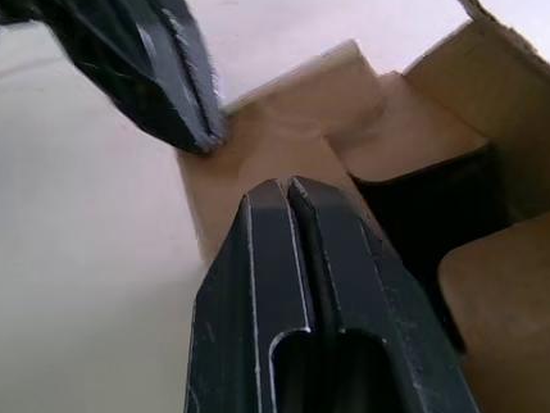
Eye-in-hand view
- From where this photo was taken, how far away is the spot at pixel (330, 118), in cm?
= 12.2
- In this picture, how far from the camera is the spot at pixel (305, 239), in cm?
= 7.9
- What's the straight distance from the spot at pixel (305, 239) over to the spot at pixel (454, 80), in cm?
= 6.2
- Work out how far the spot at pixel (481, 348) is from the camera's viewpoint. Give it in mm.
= 86
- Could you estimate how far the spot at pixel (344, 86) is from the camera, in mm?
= 125
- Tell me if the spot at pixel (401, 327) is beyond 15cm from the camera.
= nope
